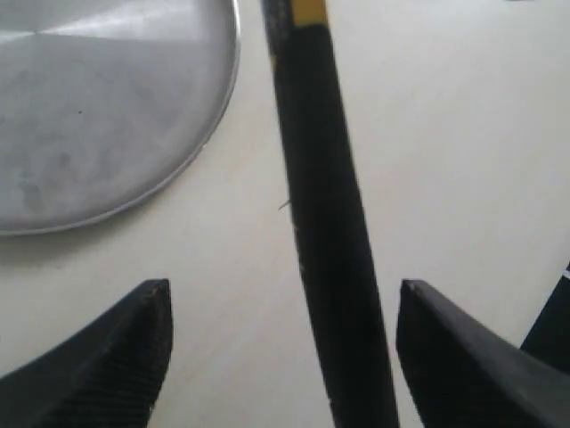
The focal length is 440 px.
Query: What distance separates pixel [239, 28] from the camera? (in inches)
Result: about 12.3 inches
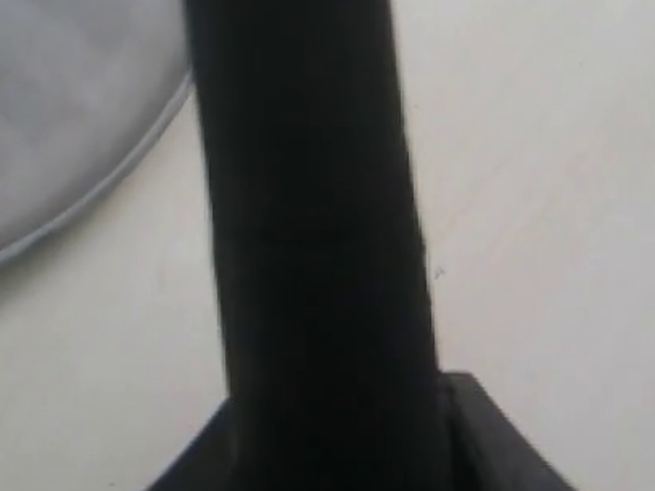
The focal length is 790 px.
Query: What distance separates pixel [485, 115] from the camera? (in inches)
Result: about 10.9 inches
